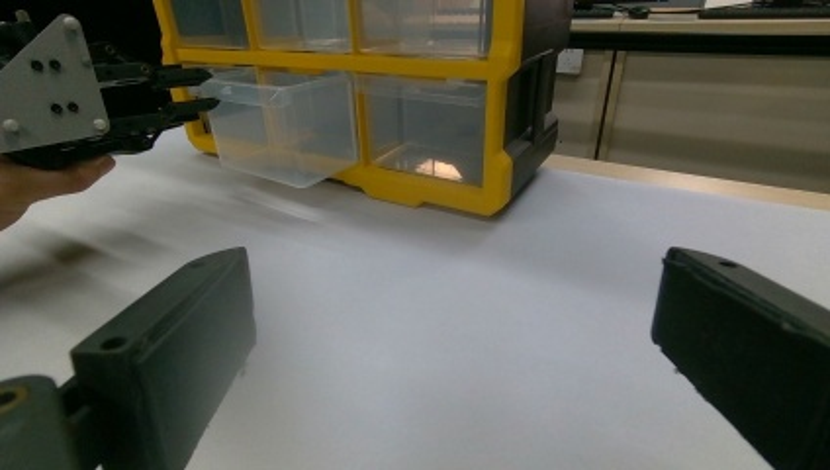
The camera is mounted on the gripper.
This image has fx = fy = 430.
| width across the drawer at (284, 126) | 11.9 cm |
